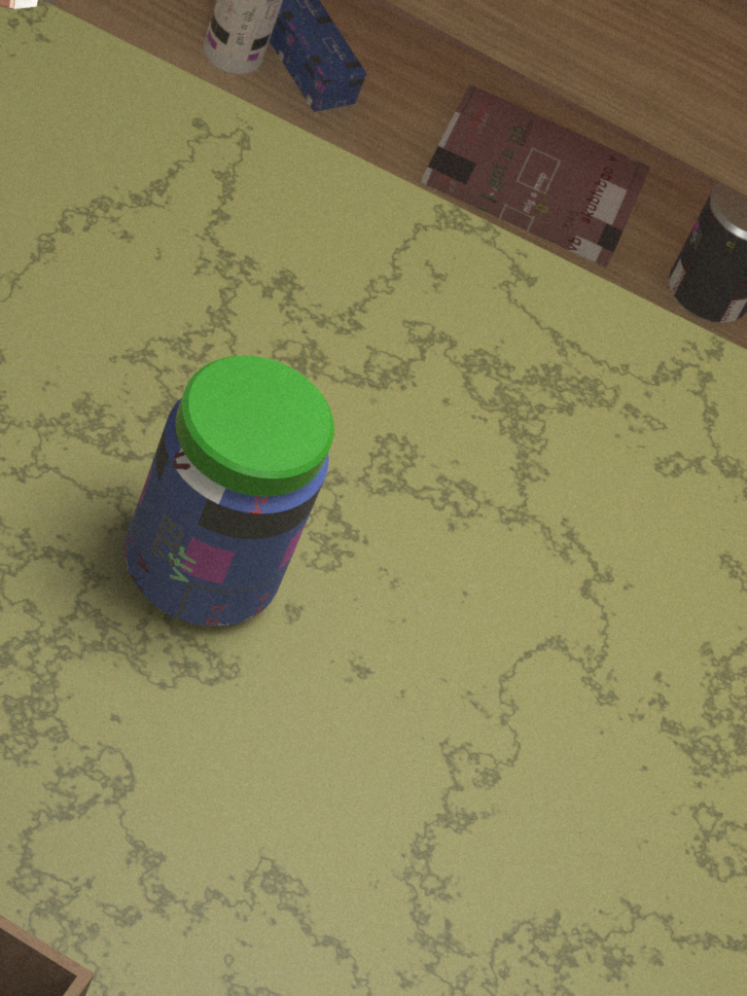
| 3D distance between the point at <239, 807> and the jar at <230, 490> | 12cm |
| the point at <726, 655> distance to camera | 127cm |
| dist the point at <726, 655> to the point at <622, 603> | 5cm |
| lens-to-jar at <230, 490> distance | 114cm |
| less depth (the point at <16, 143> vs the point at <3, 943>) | The point at <3, 943> |
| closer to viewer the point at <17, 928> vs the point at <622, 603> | The point at <17, 928> |
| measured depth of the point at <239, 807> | 116cm |
